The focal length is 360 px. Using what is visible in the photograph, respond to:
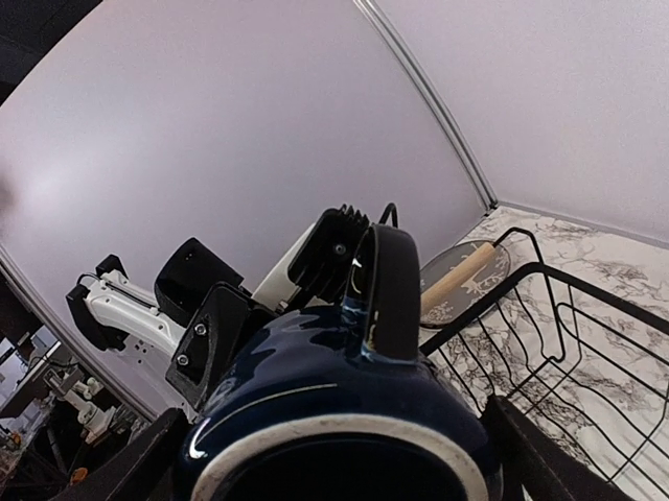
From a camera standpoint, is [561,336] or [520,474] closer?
[520,474]

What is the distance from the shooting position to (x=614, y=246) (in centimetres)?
44.3

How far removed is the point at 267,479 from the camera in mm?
64

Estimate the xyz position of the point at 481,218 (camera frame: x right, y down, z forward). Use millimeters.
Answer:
(384, -73, 834)

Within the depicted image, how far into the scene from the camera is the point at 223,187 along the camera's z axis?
0.723 metres

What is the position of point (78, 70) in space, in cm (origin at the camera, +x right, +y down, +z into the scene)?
(-54.1, -38.9, 59.5)

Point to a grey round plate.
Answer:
(481,273)

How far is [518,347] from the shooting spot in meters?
0.445

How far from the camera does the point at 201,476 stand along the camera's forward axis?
6.1cm

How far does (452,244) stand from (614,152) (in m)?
0.495

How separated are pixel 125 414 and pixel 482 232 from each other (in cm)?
140.2

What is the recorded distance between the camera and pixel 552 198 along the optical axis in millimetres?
616

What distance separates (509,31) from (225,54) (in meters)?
0.545

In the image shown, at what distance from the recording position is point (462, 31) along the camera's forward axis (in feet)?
1.722

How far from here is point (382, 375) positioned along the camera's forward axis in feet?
0.238

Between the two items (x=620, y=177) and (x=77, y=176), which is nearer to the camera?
(x=620, y=177)

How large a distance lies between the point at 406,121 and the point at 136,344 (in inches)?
27.44

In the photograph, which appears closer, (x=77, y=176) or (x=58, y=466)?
(x=77, y=176)
